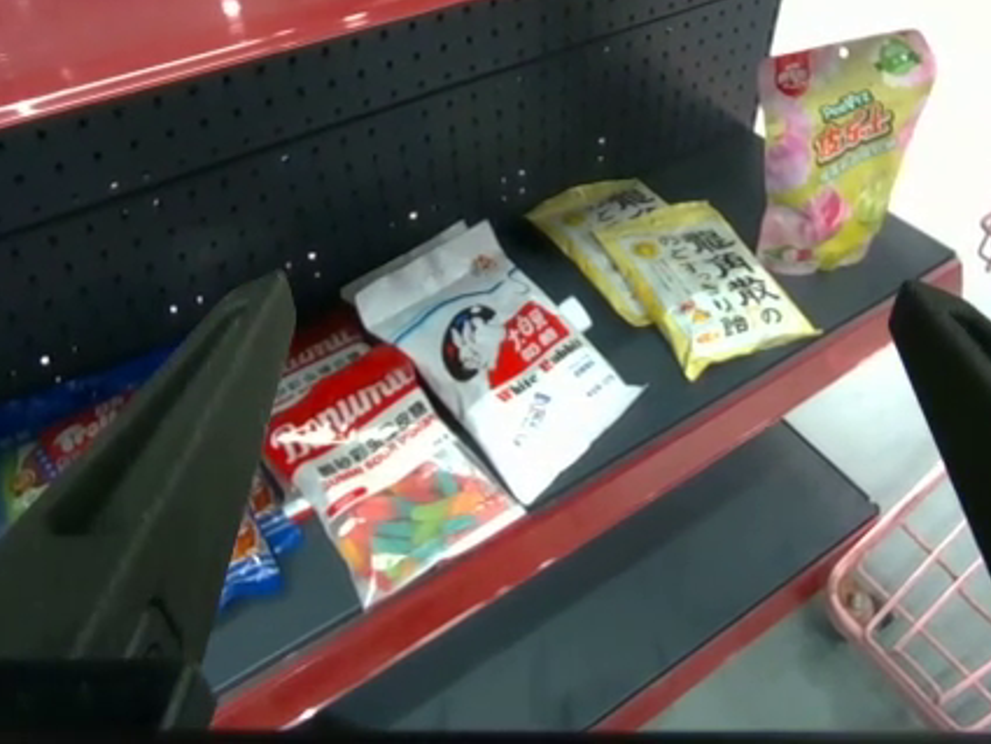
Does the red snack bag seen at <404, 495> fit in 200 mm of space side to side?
yes
